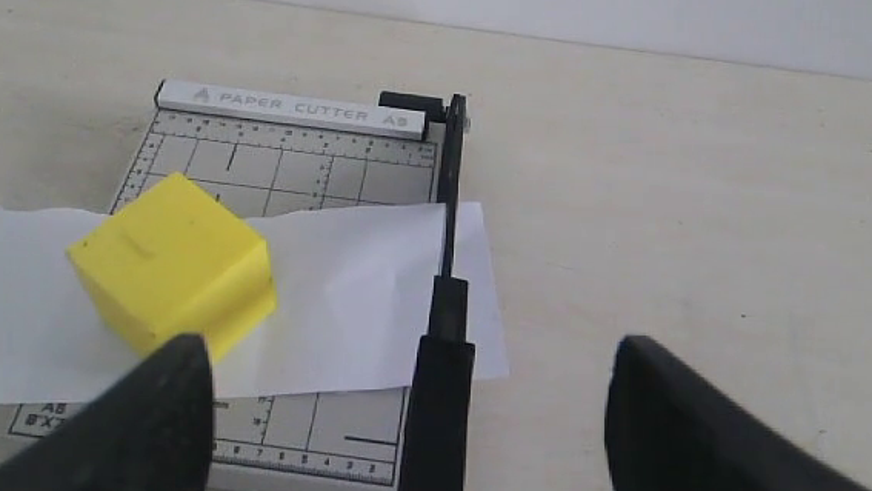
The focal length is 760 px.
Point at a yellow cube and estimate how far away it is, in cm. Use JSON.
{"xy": [173, 263], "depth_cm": 32.7}
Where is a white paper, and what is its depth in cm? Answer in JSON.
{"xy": [29, 339], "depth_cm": 36.6}
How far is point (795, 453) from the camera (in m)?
0.09
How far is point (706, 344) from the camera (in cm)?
42.5
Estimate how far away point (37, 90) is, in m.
0.52
